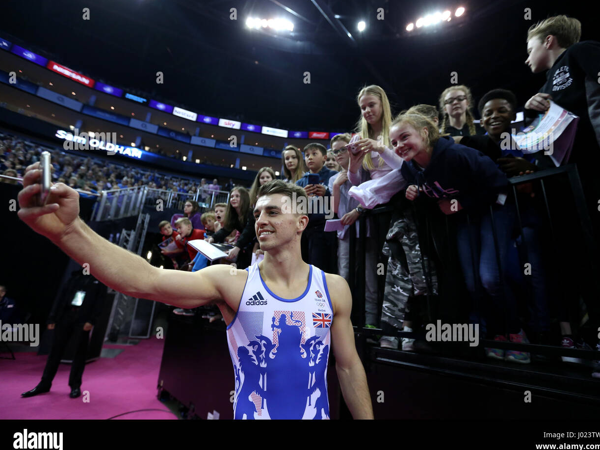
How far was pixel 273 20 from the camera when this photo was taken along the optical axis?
64.0 ft

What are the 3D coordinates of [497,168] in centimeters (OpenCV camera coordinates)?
(153, -43, 222)

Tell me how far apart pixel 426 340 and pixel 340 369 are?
2.47ft

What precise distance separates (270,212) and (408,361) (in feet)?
5.47

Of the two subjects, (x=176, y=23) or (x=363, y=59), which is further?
(x=176, y=23)

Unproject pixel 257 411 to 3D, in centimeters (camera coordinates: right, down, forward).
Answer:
(-24, 107, 167)

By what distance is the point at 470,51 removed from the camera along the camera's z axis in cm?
1346

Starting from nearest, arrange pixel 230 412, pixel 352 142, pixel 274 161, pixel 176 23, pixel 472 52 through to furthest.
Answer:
pixel 352 142 → pixel 230 412 → pixel 472 52 → pixel 176 23 → pixel 274 161

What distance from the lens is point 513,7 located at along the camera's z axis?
1077 centimetres

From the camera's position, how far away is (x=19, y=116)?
72.2 ft

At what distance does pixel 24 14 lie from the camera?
76.4 ft

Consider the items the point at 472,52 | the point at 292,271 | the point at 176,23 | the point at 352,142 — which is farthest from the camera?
the point at 176,23

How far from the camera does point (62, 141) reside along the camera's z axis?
2447 cm

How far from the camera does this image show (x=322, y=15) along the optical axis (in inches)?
636

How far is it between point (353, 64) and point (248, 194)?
1725 centimetres

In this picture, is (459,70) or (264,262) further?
(459,70)

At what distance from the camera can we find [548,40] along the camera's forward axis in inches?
97.1

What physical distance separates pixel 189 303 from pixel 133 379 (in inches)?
274

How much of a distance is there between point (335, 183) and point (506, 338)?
2094mm

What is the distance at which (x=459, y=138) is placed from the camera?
2.87 metres

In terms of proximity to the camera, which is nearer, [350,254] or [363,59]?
[350,254]

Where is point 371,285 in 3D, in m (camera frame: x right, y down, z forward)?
(0.72, 0.61, 2.91)

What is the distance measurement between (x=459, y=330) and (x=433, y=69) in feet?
54.3
